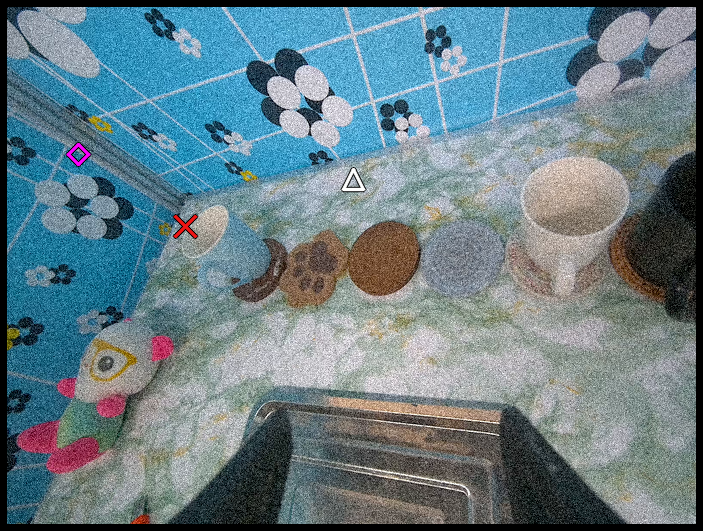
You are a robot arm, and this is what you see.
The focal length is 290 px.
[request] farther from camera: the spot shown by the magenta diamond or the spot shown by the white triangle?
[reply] the spot shown by the magenta diamond
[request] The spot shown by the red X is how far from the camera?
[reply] around 73.9 centimeters
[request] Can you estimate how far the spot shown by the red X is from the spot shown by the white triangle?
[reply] around 45.0 centimeters
